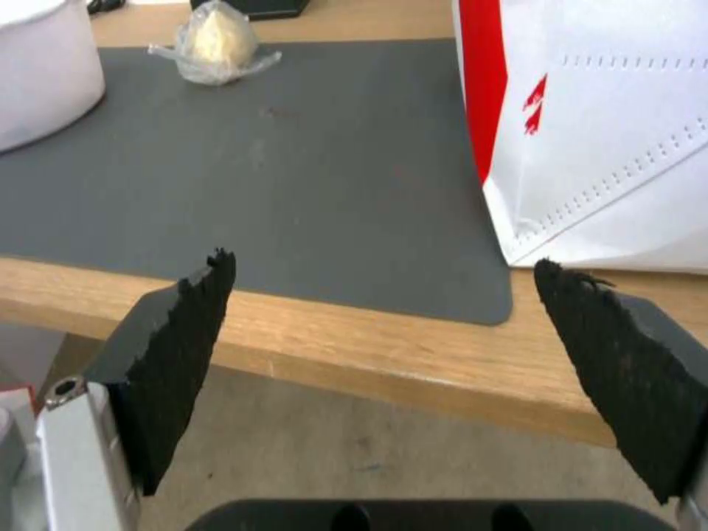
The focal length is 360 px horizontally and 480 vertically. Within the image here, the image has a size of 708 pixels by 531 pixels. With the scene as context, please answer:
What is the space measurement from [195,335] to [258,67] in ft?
1.498

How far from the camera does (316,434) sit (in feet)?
3.541

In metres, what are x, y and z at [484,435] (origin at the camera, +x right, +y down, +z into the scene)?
(0.376, 0.368, 1.037)

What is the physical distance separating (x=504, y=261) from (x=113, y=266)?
297 mm

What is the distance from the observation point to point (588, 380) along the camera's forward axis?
3.75 inches

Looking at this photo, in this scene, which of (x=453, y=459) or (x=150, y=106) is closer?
(x=150, y=106)

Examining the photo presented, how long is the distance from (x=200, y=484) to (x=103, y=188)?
87.6 centimetres

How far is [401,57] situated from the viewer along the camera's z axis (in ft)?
1.549

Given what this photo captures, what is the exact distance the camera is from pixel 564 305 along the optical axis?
0.104 meters

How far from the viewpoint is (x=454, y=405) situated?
8.06 inches

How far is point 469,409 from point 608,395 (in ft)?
0.396

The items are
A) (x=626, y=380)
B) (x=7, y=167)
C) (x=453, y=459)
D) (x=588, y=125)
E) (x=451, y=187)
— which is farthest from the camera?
(x=453, y=459)

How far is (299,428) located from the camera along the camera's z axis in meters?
1.094

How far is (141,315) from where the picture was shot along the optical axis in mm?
91

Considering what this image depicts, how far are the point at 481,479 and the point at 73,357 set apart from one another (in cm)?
136.1

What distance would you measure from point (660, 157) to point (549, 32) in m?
0.072

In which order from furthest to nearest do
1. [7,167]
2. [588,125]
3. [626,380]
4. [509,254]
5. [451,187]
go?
[7,167], [451,187], [509,254], [588,125], [626,380]

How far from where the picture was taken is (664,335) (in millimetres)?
79

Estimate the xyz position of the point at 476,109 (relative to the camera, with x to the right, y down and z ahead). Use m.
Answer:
(0.079, -0.077, 0.232)

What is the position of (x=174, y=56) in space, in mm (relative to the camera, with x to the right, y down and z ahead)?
(-256, -223, 499)

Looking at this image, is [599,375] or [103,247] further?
[103,247]

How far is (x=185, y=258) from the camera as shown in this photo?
0.280m

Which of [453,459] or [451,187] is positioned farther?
[453,459]
